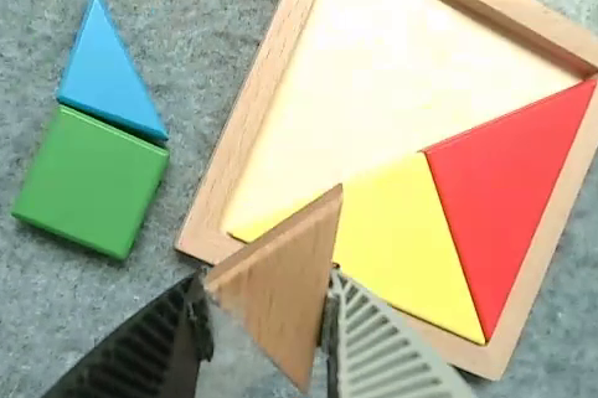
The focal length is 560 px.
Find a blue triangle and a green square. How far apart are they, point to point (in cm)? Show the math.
Blue triangle: pixel (102, 84), depth ≈ 16.3 cm
Green square: pixel (94, 176), depth ≈ 16.3 cm
Gap across the image ≈ 2.7 cm
Depth gap = 16.3 - 16.3 = 0.0 cm
Distance = √(gap across the image² + depth gap²) = √(2.7² + 0.0²) = 2.7 cm
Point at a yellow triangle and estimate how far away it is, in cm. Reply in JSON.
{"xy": [395, 244], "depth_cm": 18.1}
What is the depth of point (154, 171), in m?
0.166
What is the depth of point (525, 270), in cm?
18.9
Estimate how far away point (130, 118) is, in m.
0.165
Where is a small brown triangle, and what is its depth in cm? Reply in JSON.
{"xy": [271, 283], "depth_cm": 11.1}
